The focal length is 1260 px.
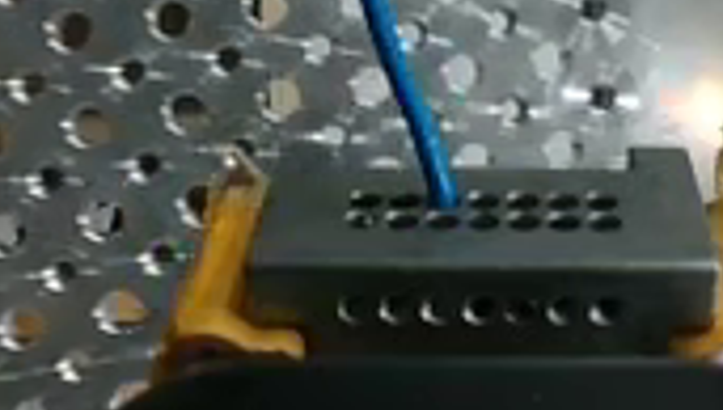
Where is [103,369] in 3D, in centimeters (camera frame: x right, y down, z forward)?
(-5.5, 3.5, 27.9)

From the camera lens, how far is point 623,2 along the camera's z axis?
27.5cm

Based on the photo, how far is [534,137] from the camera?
0.278 metres

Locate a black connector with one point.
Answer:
(471, 251)

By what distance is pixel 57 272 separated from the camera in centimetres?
27.6

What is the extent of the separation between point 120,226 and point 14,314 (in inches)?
1.12

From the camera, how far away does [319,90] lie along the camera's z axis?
27.4cm

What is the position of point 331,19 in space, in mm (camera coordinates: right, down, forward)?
(-6, -40, 272)

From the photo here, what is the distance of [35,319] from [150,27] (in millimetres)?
66

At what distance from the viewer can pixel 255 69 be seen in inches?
10.72

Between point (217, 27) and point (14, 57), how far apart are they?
42 millimetres

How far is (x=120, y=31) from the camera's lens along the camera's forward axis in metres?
0.270

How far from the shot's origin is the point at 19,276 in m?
0.275

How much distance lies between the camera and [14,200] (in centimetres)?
27.3

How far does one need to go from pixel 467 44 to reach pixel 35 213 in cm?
9.8
